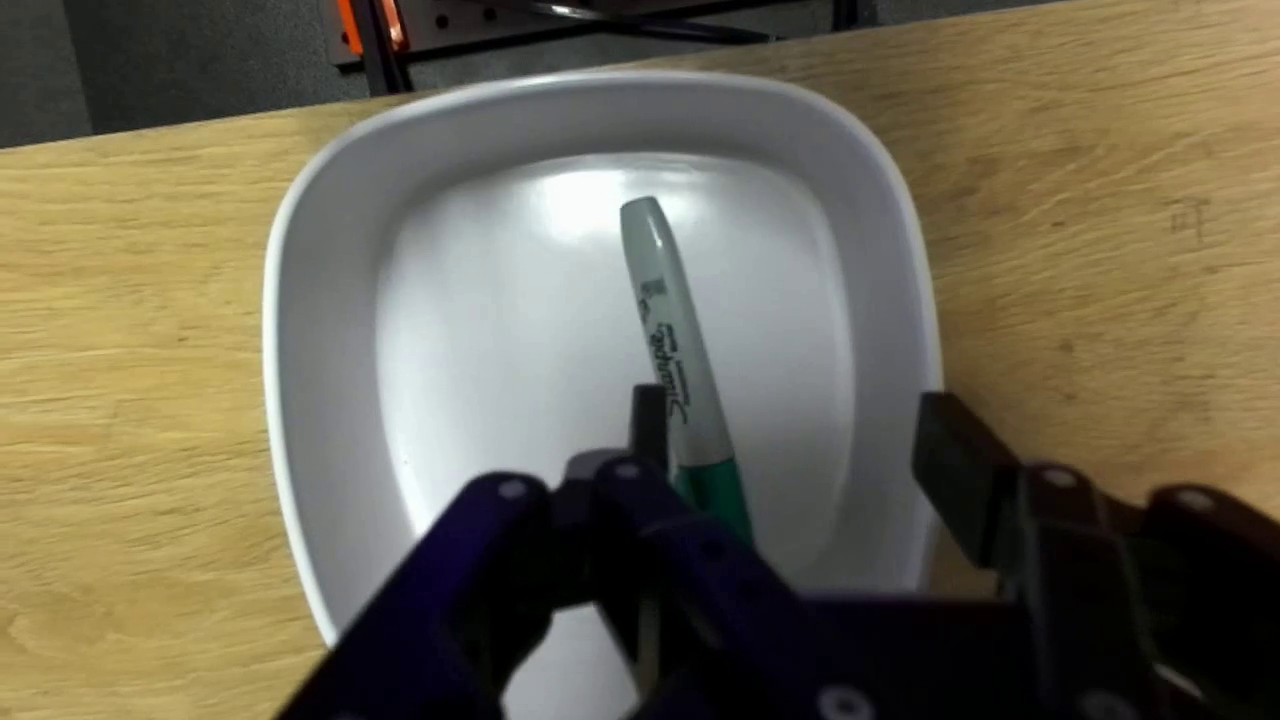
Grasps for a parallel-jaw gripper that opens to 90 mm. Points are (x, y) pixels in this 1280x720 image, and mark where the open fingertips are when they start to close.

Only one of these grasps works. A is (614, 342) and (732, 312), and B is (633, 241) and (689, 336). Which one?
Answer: A

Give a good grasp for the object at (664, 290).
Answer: [[603, 300], [718, 267]]

